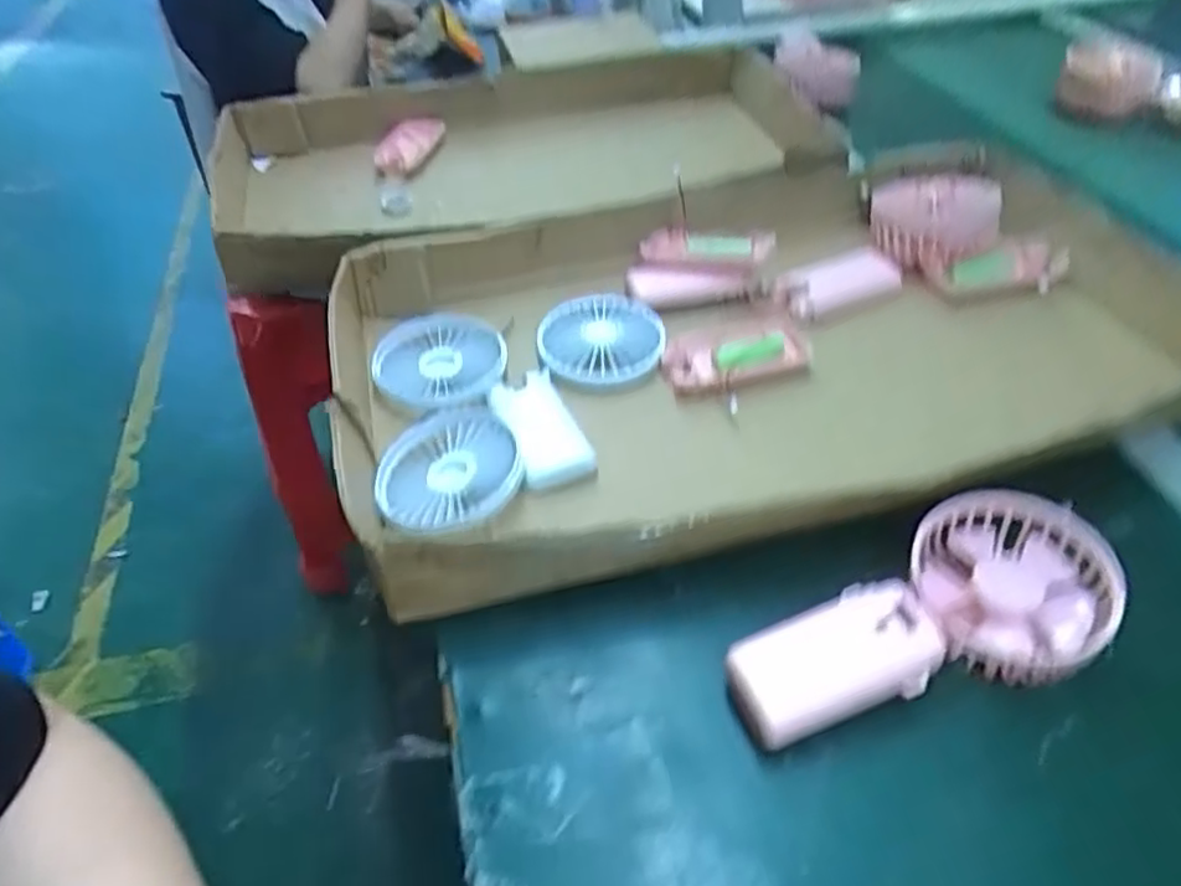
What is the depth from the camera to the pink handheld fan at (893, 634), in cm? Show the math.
Opposite edges: (723, 665), (1123, 566)
Real size across the line of sight ~ 19.6 cm
Size in the image = sqrt((1123 - 723)**2 + (665 - 566)**2) = 412 px
Focal length ~ 800 px
Depth = focal length * real size / size in the image = 800 * 19.6 / 412 = 38.1 cm
